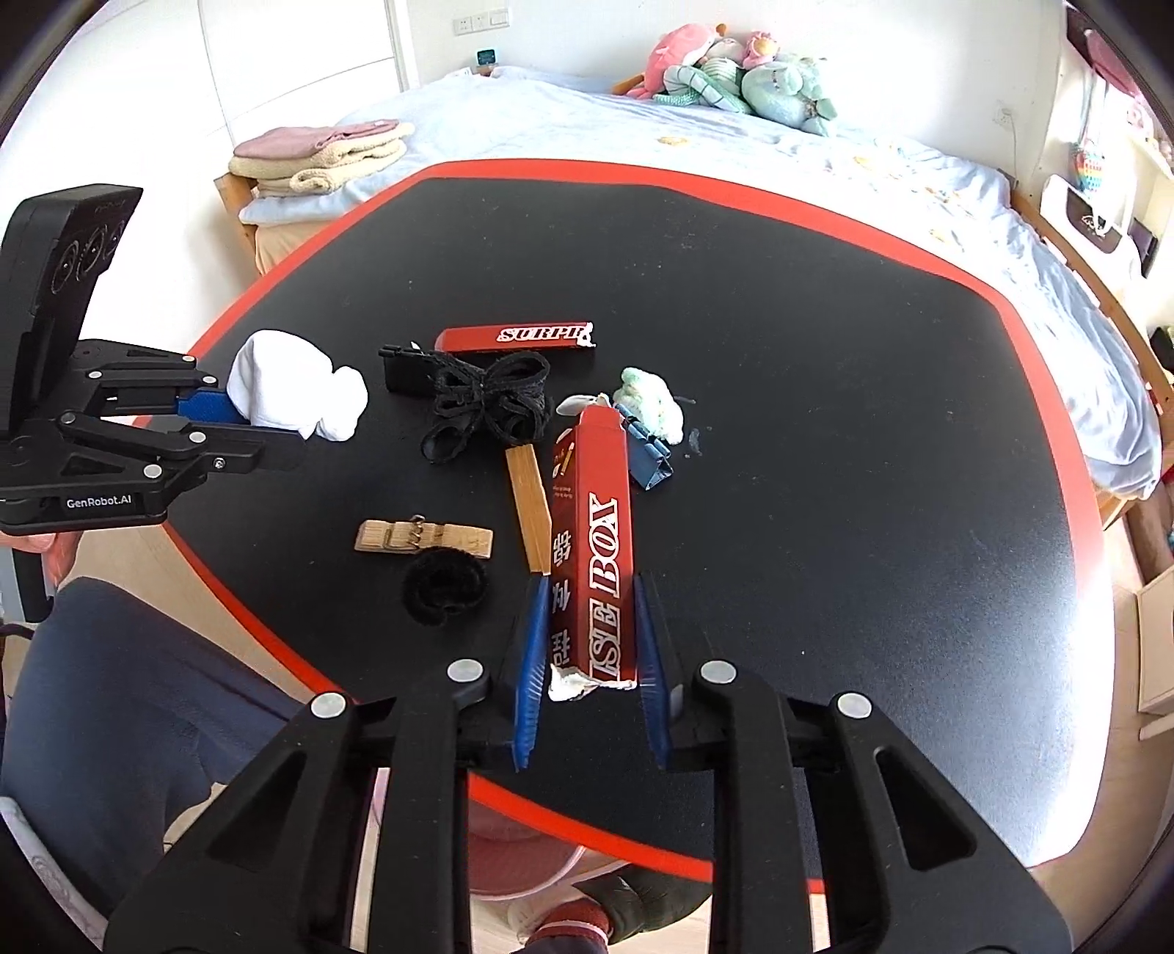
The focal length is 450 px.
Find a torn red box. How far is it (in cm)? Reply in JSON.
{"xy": [599, 544], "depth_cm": 11.8}
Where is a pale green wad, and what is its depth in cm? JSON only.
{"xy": [650, 404], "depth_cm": 18.5}
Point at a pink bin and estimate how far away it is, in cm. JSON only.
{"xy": [529, 859], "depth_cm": 34.9}
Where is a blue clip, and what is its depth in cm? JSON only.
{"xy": [646, 456], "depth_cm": 17.4}
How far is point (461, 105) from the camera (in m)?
0.78
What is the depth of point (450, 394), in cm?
17.3
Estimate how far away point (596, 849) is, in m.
0.11
